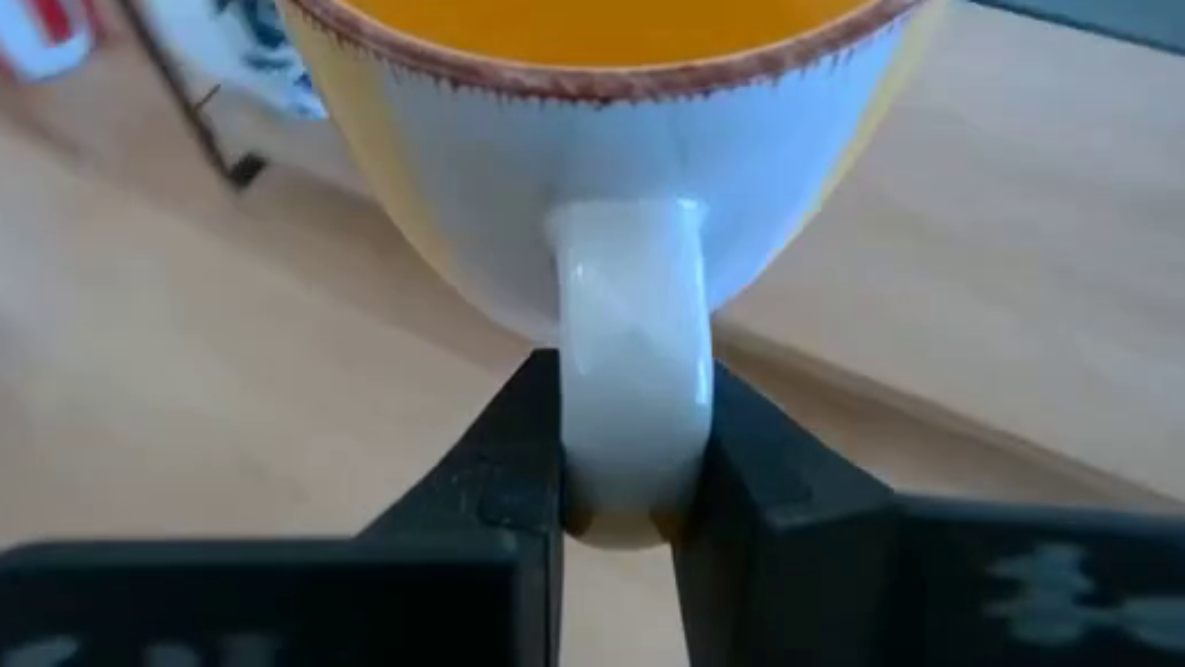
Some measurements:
Input: Measure longest side of the white handle at [628, 242].
Output: 3.8 centimeters
Input: Planning a pinch grasp on the white handle at [628, 242]: how wide is it?
Output: 1.6 centimeters
